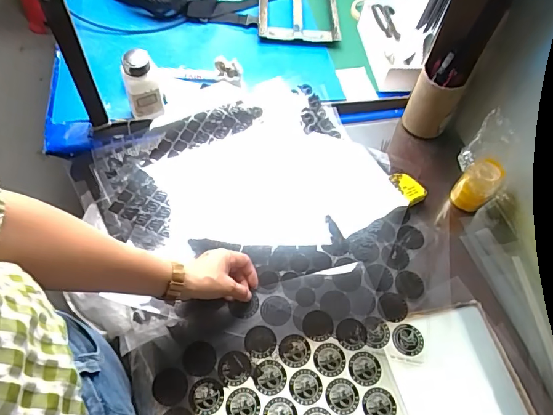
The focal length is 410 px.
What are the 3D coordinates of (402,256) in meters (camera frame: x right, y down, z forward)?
(0.192, 0.075, 0.628)

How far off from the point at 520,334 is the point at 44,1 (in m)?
0.76

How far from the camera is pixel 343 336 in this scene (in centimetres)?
55.6

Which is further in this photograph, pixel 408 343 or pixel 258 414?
pixel 408 343

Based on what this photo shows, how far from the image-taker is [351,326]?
565 mm

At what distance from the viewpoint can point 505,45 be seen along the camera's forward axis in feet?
1.99

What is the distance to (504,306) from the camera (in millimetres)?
596

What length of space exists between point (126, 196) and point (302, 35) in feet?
1.73

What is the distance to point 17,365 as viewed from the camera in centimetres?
21.9

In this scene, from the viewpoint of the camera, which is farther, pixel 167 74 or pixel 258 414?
pixel 167 74

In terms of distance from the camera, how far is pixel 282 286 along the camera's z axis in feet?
1.93

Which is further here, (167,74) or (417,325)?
(167,74)

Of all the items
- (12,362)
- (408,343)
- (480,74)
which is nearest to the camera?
(12,362)

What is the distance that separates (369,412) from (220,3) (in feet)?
2.81

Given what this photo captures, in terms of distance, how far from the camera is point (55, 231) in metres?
0.37

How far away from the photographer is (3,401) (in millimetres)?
205

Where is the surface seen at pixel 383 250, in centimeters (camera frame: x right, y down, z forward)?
(16.2, 6.5, 62.6)

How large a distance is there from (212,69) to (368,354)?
1.827 feet

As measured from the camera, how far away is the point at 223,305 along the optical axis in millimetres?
566

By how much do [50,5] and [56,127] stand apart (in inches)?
9.85

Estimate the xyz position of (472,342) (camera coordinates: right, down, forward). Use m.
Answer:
(0.269, 0.185, 0.565)

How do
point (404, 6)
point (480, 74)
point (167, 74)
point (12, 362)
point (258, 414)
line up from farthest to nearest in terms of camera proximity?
point (404, 6), point (167, 74), point (480, 74), point (258, 414), point (12, 362)

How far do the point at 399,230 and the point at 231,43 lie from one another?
527mm
